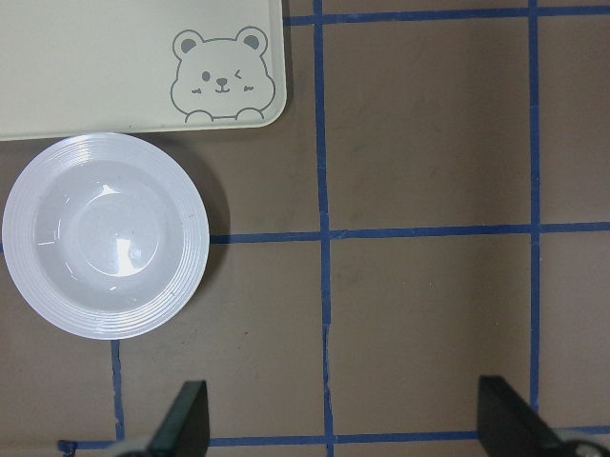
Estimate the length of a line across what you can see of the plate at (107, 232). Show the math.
Physical span ≈ 22.1 cm
Edge pixels: (105, 133), (105, 338)
Apparent span = 338 - 133 = 205 px
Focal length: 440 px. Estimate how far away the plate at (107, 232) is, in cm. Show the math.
Depth = focal length · physical span / apparent span = 440 · 22.1 / 205 = 47.4 cm
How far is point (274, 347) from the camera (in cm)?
51.1
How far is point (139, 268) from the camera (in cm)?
50.2
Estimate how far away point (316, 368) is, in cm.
51.2
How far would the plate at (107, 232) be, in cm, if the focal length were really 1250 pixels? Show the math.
Depth = focal length · physical span / apparent span = 1250 · 22.1 / 205 = 134.8 cm
